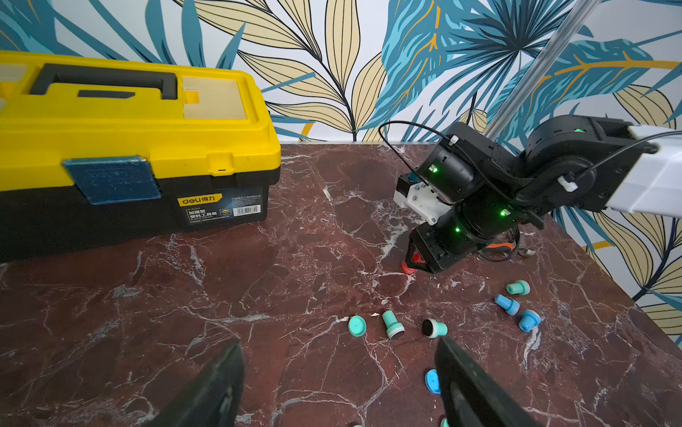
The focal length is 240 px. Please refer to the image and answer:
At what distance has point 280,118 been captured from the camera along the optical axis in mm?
568

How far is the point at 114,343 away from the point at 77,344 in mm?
34

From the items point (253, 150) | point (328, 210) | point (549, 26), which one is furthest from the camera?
point (549, 26)

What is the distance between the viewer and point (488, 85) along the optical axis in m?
0.731

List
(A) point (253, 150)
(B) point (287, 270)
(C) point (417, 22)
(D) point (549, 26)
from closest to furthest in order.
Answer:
(A) point (253, 150) → (B) point (287, 270) → (C) point (417, 22) → (D) point (549, 26)

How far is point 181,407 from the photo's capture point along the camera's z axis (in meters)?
0.062

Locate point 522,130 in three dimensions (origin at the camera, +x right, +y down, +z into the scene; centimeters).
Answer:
(60.5, -25.5, 79.5)

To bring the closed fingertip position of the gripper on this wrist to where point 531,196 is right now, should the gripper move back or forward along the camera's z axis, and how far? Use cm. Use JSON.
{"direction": "forward", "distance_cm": 13.3}

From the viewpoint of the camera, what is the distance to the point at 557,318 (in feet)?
1.539

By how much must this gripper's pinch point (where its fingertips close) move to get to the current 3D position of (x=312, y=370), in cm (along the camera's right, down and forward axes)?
(-3.8, 14.3, 21.7)

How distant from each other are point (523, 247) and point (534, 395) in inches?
11.60

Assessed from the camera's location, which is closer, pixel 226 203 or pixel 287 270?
pixel 226 203

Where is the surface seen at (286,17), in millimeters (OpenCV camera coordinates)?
(-99, -332, 435)

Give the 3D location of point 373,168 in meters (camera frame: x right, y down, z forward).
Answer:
(0.083, -0.105, 0.609)

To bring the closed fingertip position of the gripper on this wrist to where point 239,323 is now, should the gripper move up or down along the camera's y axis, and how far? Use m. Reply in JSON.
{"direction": "down", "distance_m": 0.091}

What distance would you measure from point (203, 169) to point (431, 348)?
1.319 feet

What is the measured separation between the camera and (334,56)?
513mm

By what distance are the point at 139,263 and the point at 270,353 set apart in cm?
22.2

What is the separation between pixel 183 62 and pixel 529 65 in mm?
925

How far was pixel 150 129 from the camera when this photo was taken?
25.1cm

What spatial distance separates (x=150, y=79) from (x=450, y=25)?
0.611 metres

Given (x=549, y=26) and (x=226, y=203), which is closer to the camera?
(x=226, y=203)

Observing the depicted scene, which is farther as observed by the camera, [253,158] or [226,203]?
[226,203]

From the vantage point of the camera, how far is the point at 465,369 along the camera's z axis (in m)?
0.074

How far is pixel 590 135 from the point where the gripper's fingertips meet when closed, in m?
0.265

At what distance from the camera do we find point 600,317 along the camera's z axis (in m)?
0.501

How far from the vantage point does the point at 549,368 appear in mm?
399
